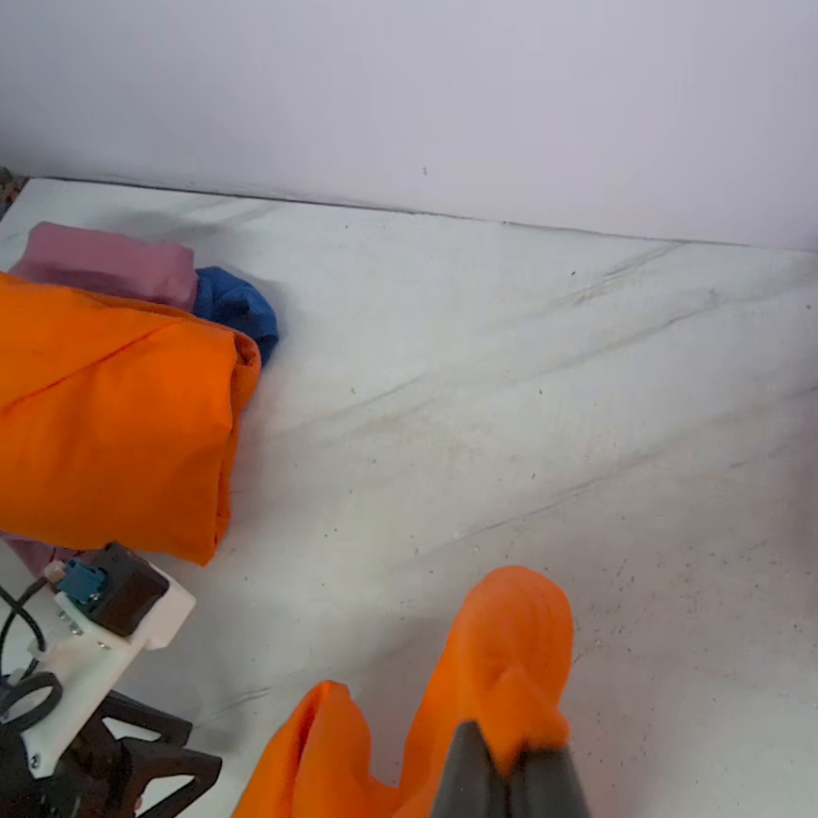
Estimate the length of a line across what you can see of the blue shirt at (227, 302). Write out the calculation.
Actual size ≈ 8.8 cm
Edges: (198, 281), (279, 339)
Size in the image = √((279 - 198)² + (339 - 281)²) = 100 px
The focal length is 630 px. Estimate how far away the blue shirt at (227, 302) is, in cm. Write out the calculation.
Distance = focal length × actual size / size in the image = 630 × 8.8 / 100 = 55.4 cm
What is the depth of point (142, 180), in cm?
65.2
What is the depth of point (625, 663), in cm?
39.5
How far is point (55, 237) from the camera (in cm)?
51.7
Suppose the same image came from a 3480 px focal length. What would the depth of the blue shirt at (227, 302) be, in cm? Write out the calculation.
Distance = focal length × actual size / size in the image = 3480 × 8.8 / 100 = 306.2 cm
